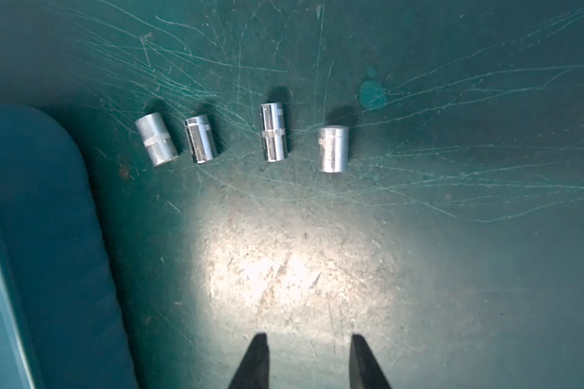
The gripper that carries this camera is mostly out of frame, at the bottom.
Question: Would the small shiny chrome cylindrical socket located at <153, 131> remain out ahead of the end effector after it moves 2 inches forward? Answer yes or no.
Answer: Yes.

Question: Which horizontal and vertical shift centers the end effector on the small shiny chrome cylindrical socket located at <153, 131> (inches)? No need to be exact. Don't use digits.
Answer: Three inches left; one inch up.

